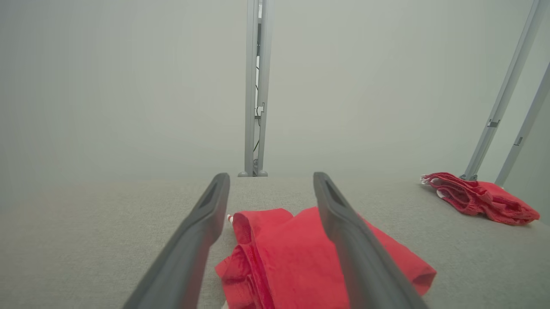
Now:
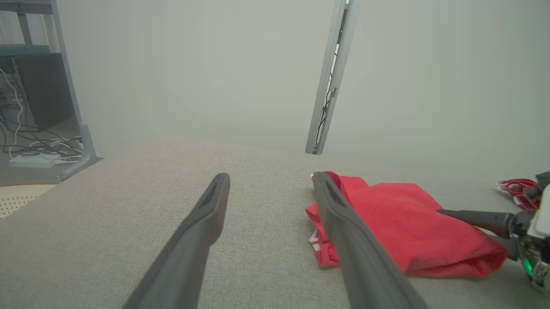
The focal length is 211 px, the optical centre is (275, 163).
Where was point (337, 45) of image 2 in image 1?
[258, 58]
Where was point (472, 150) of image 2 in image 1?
[397, 145]
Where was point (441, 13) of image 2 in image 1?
[350, 22]
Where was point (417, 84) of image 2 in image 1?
[339, 91]
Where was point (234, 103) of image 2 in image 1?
[155, 128]
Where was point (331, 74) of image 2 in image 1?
[256, 86]
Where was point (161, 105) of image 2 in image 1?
[65, 142]
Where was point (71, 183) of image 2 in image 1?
out of view
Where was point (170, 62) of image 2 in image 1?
[68, 91]
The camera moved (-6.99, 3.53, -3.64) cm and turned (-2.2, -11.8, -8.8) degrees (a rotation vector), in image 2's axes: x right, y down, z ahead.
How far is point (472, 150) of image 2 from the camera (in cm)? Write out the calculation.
Match in image 1: (397, 145)
Lens distortion: too large to triangulate
Estimated depth ≈ 76.6 cm
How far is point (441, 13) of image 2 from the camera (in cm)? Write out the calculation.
Match in image 1: (350, 22)
Lens distortion: too large to triangulate
Estimated depth ≈ 60.7 cm
